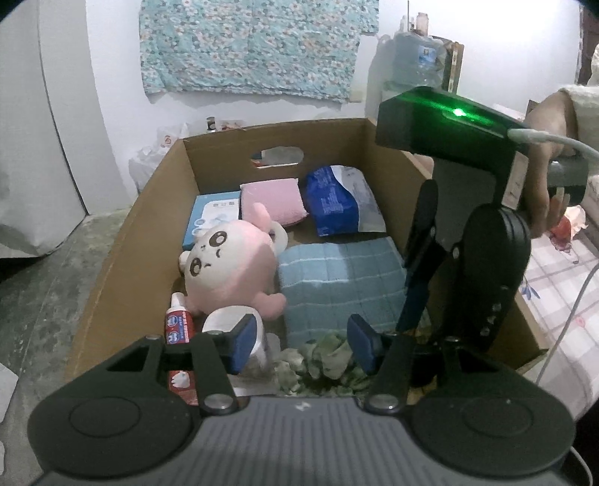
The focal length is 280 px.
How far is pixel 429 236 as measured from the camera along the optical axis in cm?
19.5

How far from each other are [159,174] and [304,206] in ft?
0.62

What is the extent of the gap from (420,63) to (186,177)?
57.08 inches

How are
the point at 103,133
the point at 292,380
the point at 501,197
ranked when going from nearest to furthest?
the point at 501,197 → the point at 292,380 → the point at 103,133

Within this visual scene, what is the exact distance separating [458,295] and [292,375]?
4.65 inches

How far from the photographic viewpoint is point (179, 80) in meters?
1.24

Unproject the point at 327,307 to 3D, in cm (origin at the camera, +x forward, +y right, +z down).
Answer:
(24.9, 2.3, 4.7)

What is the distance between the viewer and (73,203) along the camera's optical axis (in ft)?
3.46

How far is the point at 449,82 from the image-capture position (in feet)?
4.14

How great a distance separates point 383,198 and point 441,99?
0.763ft

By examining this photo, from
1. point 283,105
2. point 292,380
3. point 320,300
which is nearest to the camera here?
point 292,380

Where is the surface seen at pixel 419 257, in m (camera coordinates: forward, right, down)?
(0.207, 0.093, 0.002)

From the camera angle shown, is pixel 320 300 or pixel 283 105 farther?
pixel 283 105

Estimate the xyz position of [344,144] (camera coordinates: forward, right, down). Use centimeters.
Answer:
(38.4, 6.3, -16.0)

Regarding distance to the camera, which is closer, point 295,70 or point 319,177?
point 319,177

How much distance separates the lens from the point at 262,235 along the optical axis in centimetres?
24.9

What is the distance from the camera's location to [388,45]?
1234 mm

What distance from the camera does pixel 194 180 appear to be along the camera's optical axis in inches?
15.39

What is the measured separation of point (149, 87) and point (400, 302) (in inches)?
66.65

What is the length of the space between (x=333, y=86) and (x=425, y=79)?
0.53 metres

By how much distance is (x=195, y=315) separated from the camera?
0.790 ft

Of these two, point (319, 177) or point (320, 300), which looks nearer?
point (320, 300)

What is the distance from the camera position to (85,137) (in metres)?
1.00
